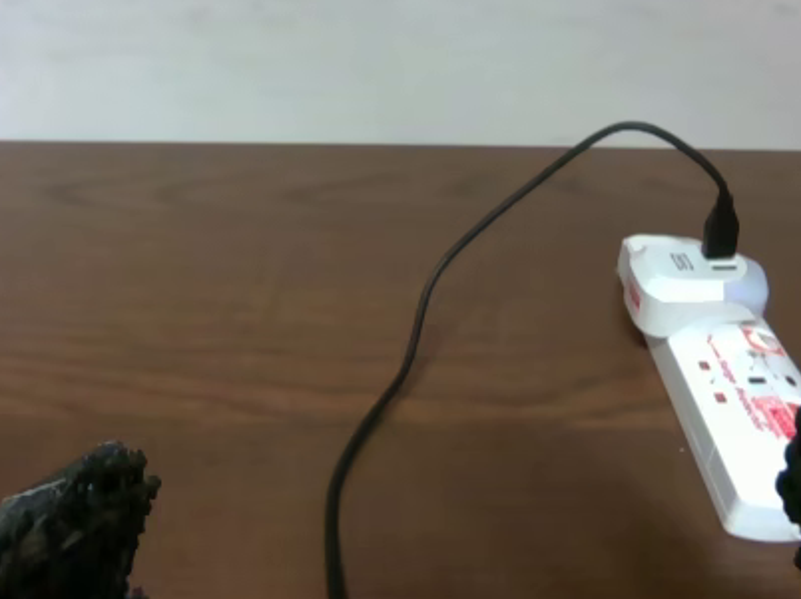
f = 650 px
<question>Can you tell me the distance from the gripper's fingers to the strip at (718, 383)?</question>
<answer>About 0.259 m straight-line.</answer>
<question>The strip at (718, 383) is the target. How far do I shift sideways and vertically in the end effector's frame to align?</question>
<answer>It's 0.133 m right and 0.118 m down in the gripper's frame.</answer>
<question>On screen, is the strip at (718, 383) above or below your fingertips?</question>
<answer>The strip at (718, 383) appears above the fingertips in the camera image.</answer>
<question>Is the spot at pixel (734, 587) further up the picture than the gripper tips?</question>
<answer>No.</answer>
